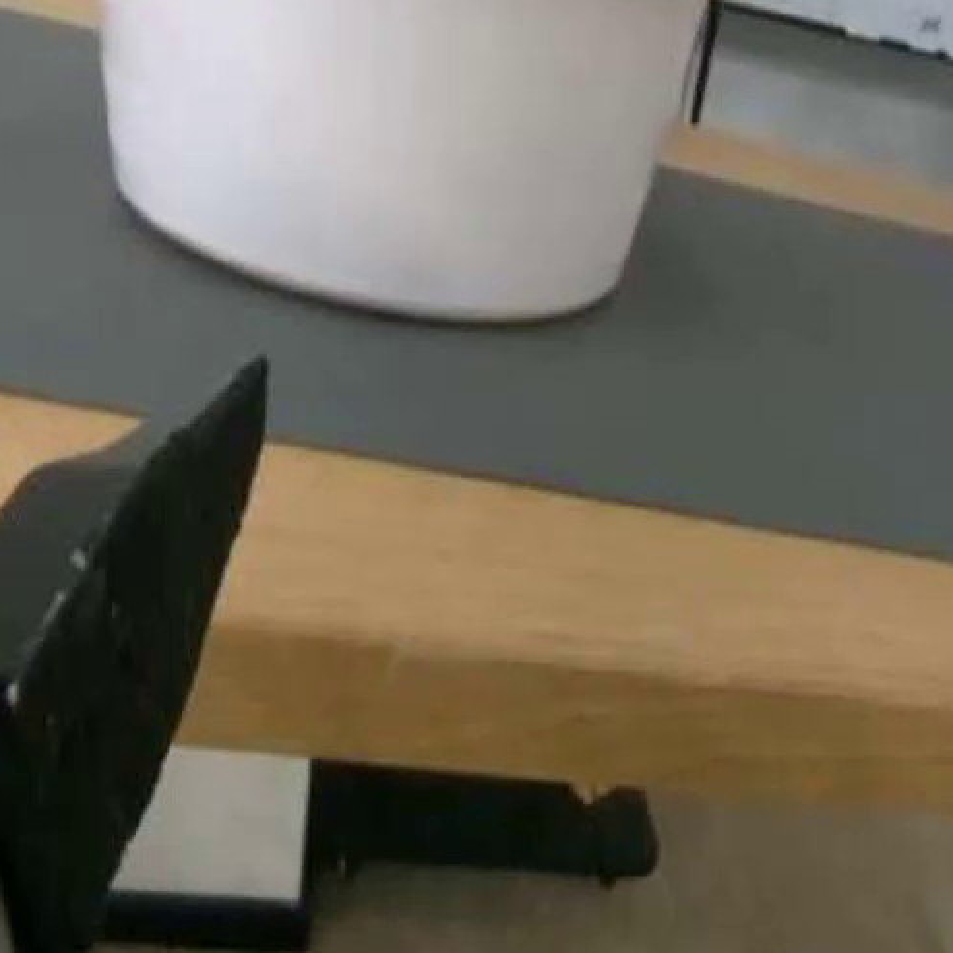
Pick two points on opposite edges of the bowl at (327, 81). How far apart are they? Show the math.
Actual size: about 18.3 cm
Edge pixels: (98, 23), (658, 165)
Apparent size = sqrt((658 - 98)^2 + (165 - 23)^2) = 578 px
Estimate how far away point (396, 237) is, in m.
0.278
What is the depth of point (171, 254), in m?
0.298
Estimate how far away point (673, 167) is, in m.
0.592
